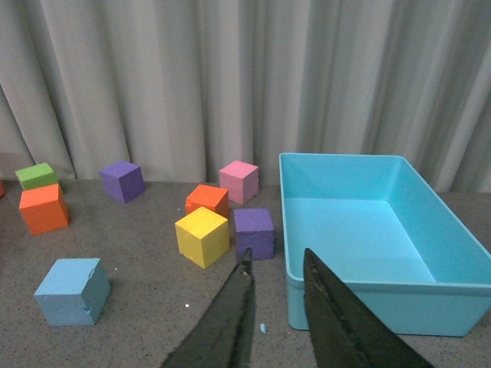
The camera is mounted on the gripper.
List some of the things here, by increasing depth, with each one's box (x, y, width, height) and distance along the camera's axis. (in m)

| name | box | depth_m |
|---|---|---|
| light blue cube | [34, 258, 76, 68] | 0.353 |
| yellow cube | [175, 207, 54, 61] | 0.439 |
| purple cube | [234, 208, 41, 52] | 0.455 |
| orange cube | [185, 184, 44, 35] | 0.528 |
| orange cube | [19, 184, 50, 51] | 0.532 |
| blue plastic bin | [279, 153, 212, 184] | 0.574 |
| gray curtain | [0, 0, 491, 192] | 0.599 |
| pink cube | [219, 160, 40, 45] | 0.602 |
| purple cube | [100, 161, 46, 42] | 0.609 |
| green cube | [15, 163, 43, 27] | 0.617 |

